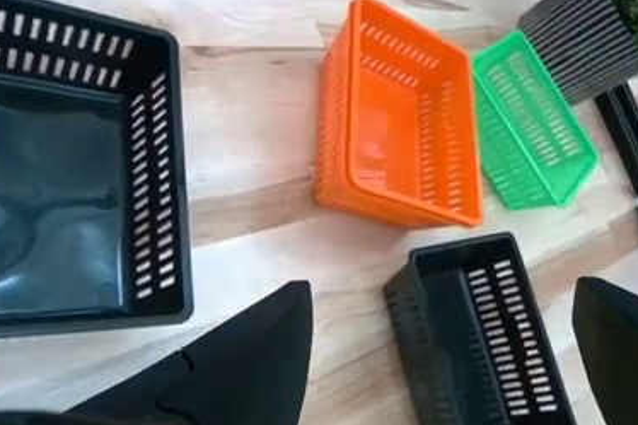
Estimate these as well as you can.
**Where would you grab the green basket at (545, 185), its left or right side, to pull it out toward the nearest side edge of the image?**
right

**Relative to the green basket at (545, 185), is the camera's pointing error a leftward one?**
yes

